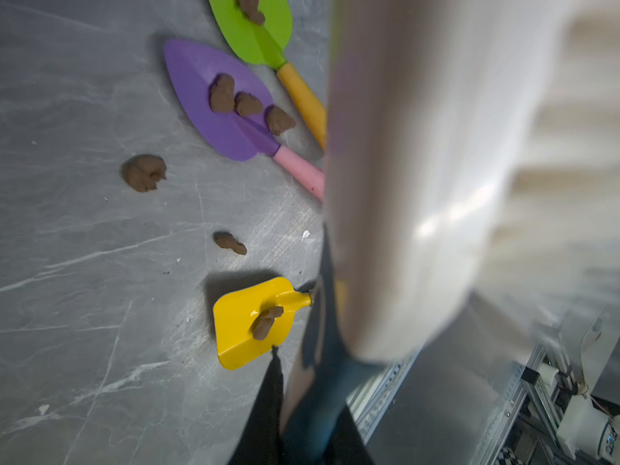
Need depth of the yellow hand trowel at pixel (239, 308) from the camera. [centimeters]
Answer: 25.5 cm
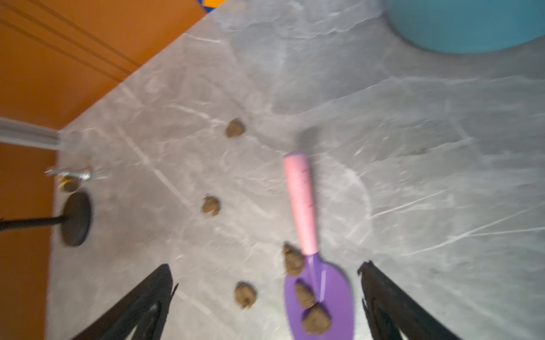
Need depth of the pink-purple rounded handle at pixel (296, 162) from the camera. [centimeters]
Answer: 19.9 cm
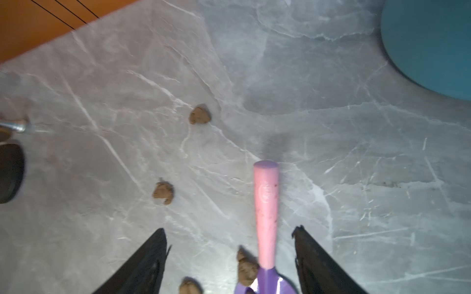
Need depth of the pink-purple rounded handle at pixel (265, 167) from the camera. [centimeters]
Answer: 15.9 cm
